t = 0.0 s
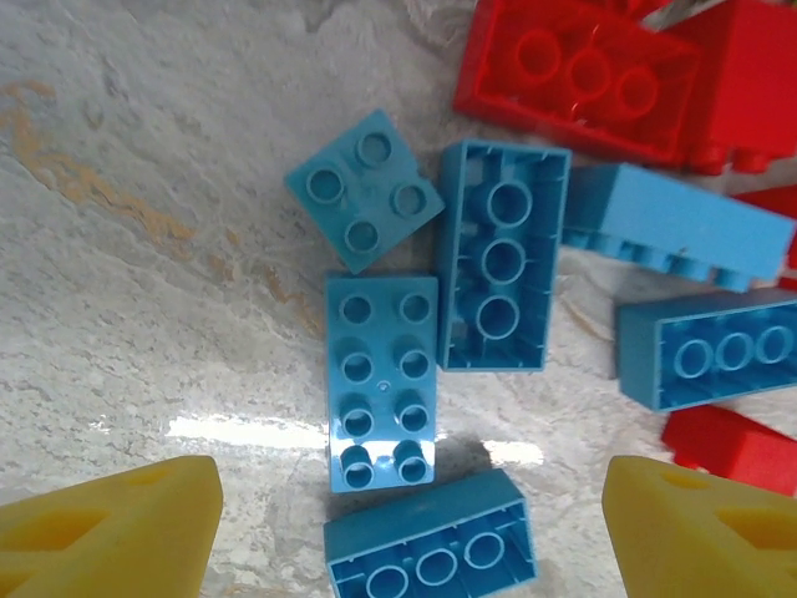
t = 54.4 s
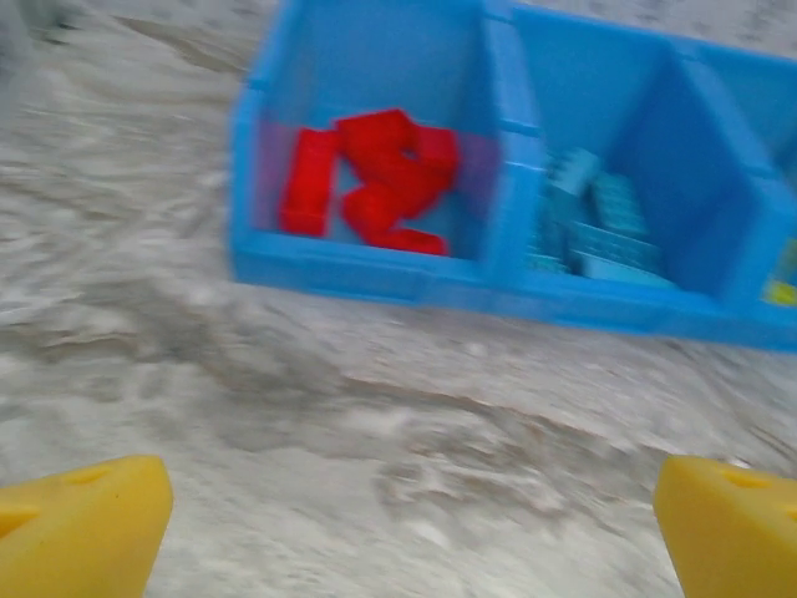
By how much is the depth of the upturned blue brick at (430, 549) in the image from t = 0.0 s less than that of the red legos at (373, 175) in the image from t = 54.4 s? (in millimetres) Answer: 217 millimeters
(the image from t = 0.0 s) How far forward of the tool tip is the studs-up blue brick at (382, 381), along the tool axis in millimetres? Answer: 48 millimeters
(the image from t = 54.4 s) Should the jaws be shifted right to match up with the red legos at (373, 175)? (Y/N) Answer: N
